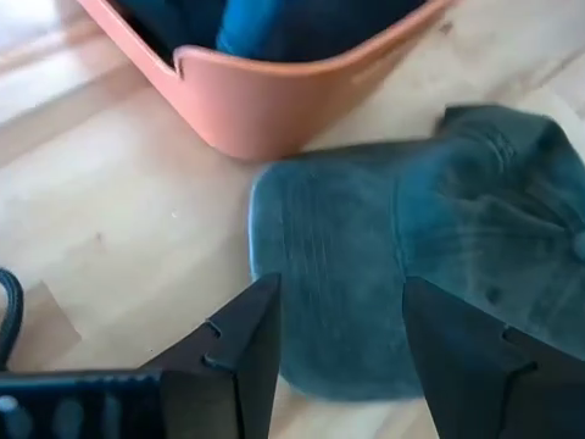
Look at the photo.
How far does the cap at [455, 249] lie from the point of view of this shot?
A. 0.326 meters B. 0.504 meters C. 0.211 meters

C

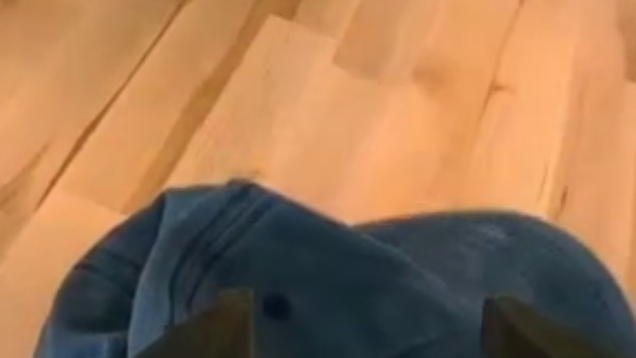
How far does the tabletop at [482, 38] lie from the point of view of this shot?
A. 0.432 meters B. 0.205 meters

A

